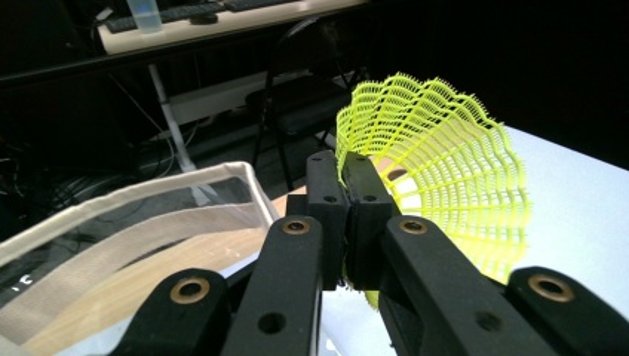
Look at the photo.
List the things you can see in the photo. Gripper, shuttlecock, white table, beige-trimmed clear container, chair, desk, keyboard, cables
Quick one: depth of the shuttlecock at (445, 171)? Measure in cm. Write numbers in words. sixteen centimetres
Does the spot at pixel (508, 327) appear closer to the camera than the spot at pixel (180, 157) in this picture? yes
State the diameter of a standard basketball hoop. 18 inches (about 46 cm)
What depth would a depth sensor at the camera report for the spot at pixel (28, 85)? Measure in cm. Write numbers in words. seventy-five centimetres
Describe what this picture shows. A black robotic gripper holds a yellow-green shuttlecock over a white table, beside a clear container with beige trim, with a dark chair and a desk in the background.
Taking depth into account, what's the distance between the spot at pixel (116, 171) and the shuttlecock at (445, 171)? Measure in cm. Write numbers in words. one hundred seventy-four centimetres
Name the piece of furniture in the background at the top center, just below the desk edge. A black folding chair
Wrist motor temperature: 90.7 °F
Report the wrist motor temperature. 90.7 °F
